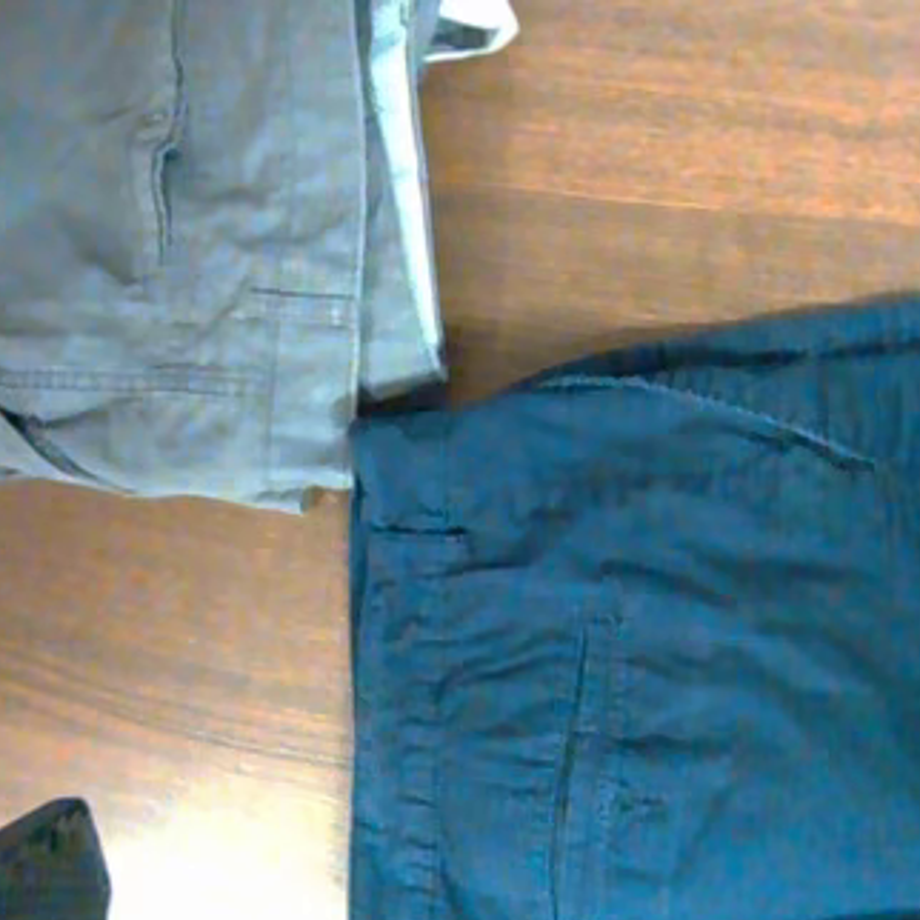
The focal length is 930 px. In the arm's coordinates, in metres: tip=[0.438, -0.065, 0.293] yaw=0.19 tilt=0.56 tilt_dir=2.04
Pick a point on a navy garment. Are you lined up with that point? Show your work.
Navy garment: at (835, 572)
Where the gripper would land: (672, 654)
Offset right in the image ≈ 0.066 m
Offset up in the image ≈ 0.034 m
Image right, in the arm's axes = (cos(yaw), sin(yaw)) = (cos(0.19), sin(0.19)) = (0.982, 0.189)
Image up, in the arm's axes = (-sin(yaw), cos(yaw)) = (-0.189, 0.982)
Move = offset right × image right + offset up × image up = 0.066 × (0.982, 0.189) + 0.034 × (-0.189, 0.982) = (0.058, 0.046) m
Goal = tip + move = (0.438, -0.065) + (0.058, 0.046) = (0.496, -0.019) m
Length of the move = √(0.058² + 0.046²) = 0.074 m
Lined up (within 0.02 m)? 0.074 ≥ 0.02, so no
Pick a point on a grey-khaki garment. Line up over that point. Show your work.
Grey-khaki garment: at (158, 272)
Where the gripper would land: (672, 654)
Offset right in the image ≈ -0.220 m
Offset up in the image ≈ 0.163 m
Image right, in the arm's axes = (cos(yaw), sin(yaw)) = (cos(0.19), sin(0.19)) = (0.982, 0.189)
Image up, in the arm's axes = (-sin(yaw), cos(yaw)) = (-0.189, 0.982)
Move = offset right × image right + offset up × image up = -0.220 × (0.982, 0.189) + 0.163 × (-0.189, 0.982) = (-0.247, 0.118) m
Goal = tip + move = (0.438, -0.065) + (-0.247, 0.118) = (0.191, 0.053) m
Length of the move = √((-0.247)² + 0.118²) = 0.274 m
Lined up to begin with (within 0.02 m)? 0.274 ≥ 0.02, so no
